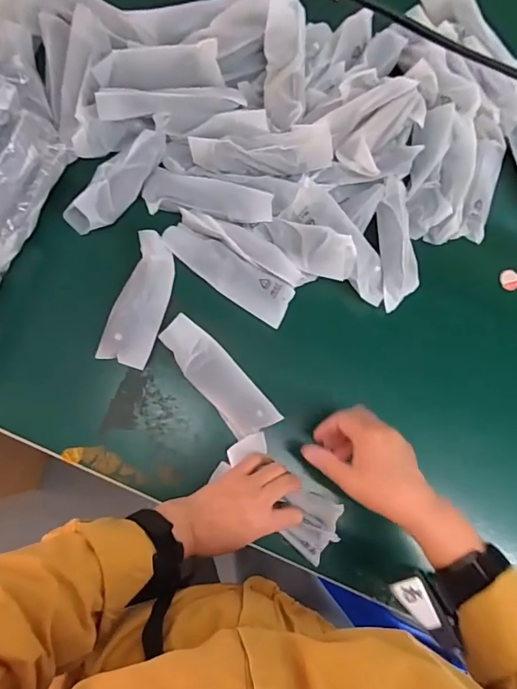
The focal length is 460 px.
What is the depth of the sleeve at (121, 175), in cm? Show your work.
Endpoints: (159, 129), (79, 234)
Real size ≈ 14.7 cm
Size in the image = √((159 − 79)² + (234 − 129)²) = 132 px
Depth = focal length × real size ÷ size in the image = 460 × 14.7 ÷ 132 = 51.2 cm
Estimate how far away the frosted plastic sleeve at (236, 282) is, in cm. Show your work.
Endpoints: (163, 232), (286, 311)
Real size ≈ 16.5 cm
Size in the image = √((286 − 163)² + (311 − 232)²) = 146 px
Depth = focal length × real size ÷ size in the image = 460 × 16.5 ÷ 146 = 52.0 cm
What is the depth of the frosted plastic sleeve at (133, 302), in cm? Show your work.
Endpoints: (163, 239), (118, 362)
Real size ≈ 14.6 cm
Size in the image = √((163 − 118)² + (362 − 239)²) = 131 px
Depth = focal length × real size ÷ size in the image = 460 × 14.6 ÷ 131 = 51.3 cm
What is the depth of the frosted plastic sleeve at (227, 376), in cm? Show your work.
Endpoints: (171, 322), (262, 431)
Real size ≈ 15.7 cm
Size in the image = √((262 − 171)² + (431 − 322)²) = 142 px
Depth = focal length × real size ÷ size in the image = 460 × 15.7 ÷ 142 = 50.9 cm
